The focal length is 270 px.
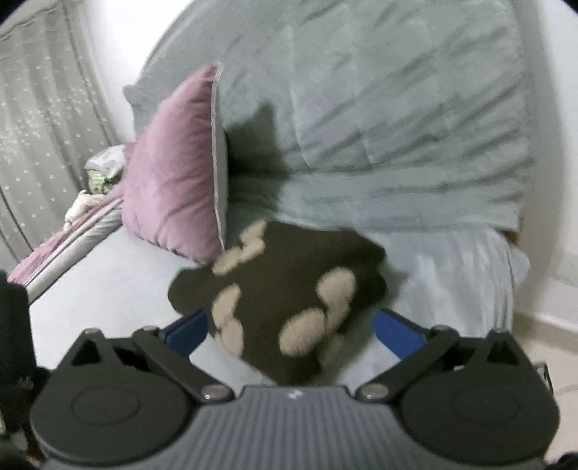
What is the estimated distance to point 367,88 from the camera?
36.0 centimetres

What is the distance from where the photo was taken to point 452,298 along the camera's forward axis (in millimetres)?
302

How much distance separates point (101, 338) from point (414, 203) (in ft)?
1.38

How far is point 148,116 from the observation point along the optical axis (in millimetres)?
1089

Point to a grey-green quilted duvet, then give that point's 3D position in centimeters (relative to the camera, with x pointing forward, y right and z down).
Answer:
(397, 119), at (35.2, 15.6, -19.5)

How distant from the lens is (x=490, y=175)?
29.8 centimetres

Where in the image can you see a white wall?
[553,145]

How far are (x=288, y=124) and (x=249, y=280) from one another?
350 millimetres

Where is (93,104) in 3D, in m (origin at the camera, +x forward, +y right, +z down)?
(1.683, -1.874, -1.334)

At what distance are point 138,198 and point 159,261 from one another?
18.1cm

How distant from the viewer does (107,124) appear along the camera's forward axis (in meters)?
1.86

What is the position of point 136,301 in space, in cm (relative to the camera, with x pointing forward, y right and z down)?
(48.0, -33.1, 11.2)

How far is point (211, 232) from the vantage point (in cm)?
51.6

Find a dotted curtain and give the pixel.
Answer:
(40,137)

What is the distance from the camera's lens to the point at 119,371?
0.183 feet

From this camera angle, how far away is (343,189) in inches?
19.18

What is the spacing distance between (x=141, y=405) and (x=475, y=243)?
40.4cm

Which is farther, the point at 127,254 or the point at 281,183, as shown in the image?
the point at 127,254

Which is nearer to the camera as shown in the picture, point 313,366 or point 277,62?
point 313,366

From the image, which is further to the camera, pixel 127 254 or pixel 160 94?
pixel 160 94
